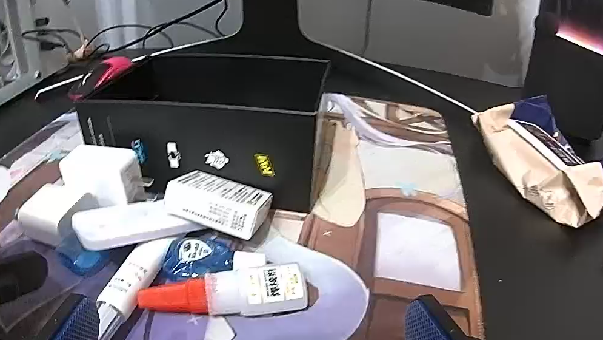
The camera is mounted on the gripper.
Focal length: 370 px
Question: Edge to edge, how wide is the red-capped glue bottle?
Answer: around 0.8 inches

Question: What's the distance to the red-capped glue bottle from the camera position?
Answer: around 7.0 inches

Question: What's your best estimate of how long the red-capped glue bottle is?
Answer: around 3.4 inches

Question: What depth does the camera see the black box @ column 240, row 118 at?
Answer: around 8.7 inches

